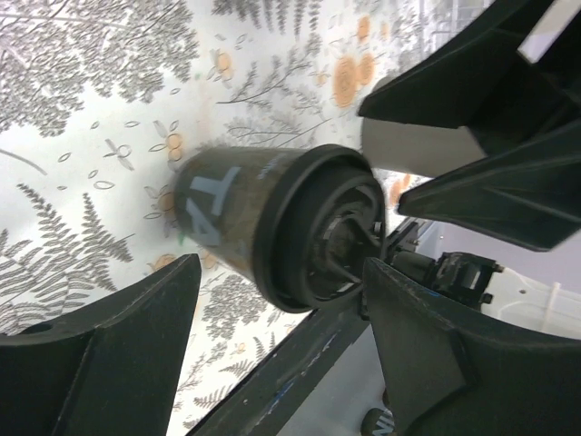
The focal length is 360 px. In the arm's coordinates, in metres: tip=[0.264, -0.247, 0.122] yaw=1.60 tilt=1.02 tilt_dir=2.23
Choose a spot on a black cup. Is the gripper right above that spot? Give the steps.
Black cup: pixel (293, 218)
Spot straight below the gripper: (264, 258)
Gap right in the picture ~ 0.011 m
Gap up in the picture ~ 0.017 m
Picture right, in the arm's axes = (cos(yaw), sin(yaw)) = (cos(1.60), sin(1.60)) = (-0.029, 1.000)
Picture up, in the arm's axes = (-sin(yaw), cos(yaw)) = (-1.000, -0.029)
Move = gap right * picture right + gap up * picture up = 0.011 * (-0.029, 1.000) + 0.017 * (-1.000, -0.029) = (-0.017, 0.011) m
Goal = tip + move = (0.264, -0.247) + (-0.017, 0.011) = (0.247, -0.236) m
Length of the move = sqrt((-0.017)**2 + 0.011**2) = 0.02025 m
Lined up (within 0.02 m)? 0.02025 >= 0.02, so no
